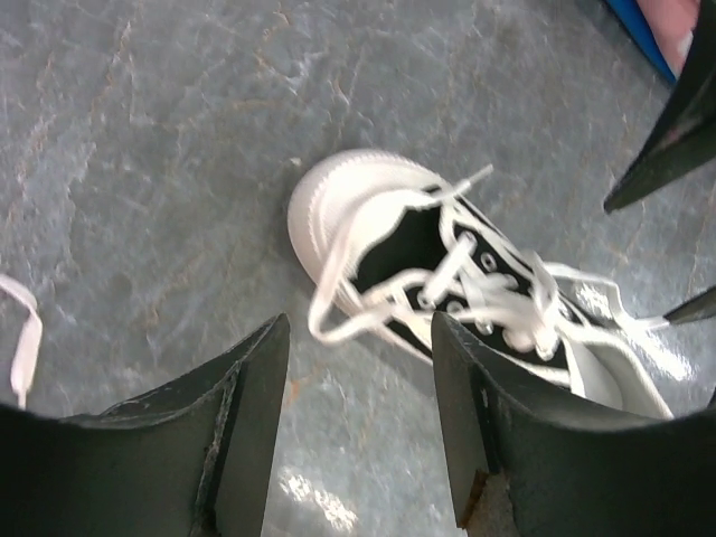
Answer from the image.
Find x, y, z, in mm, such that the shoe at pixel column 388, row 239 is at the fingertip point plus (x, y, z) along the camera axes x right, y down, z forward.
14, -34, 77
